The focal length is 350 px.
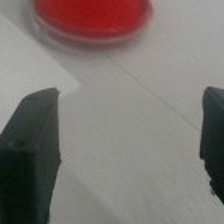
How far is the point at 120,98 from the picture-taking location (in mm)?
186

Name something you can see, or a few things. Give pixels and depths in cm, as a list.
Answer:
- round red dish (92, 2): 21.7 cm

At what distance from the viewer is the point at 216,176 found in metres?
0.093

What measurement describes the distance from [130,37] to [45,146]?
0.467 feet

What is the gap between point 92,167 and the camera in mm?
158

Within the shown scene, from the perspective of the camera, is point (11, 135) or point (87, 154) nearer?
point (11, 135)

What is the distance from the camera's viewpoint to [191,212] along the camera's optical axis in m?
0.152

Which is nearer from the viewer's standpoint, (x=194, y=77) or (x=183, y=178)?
(x=183, y=178)

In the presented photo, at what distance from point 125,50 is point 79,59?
3.0 centimetres

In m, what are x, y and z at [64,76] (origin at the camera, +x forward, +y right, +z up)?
(0.190, -0.026, 0.020)

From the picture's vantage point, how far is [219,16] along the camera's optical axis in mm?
250

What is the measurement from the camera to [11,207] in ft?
0.241

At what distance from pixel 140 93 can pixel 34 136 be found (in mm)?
121

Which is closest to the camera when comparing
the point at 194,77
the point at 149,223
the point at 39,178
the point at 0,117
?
the point at 39,178

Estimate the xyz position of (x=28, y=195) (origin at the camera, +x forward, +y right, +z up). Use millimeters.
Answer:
(73, -18, -18)

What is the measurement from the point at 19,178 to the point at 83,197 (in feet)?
0.262

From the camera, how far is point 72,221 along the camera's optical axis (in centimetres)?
14.1

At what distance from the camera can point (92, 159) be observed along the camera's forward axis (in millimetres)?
160
